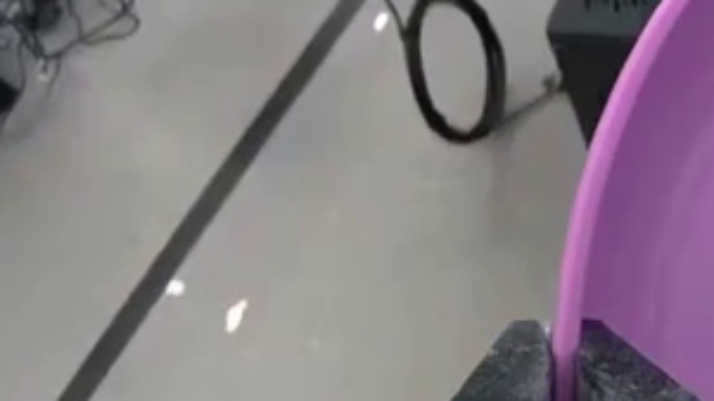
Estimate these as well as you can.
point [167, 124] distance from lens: 2.0 m.
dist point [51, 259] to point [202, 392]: 0.7 m.
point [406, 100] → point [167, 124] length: 0.7 m.
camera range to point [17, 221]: 2.1 m.
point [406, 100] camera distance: 1.7 m.
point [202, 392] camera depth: 1.5 m.
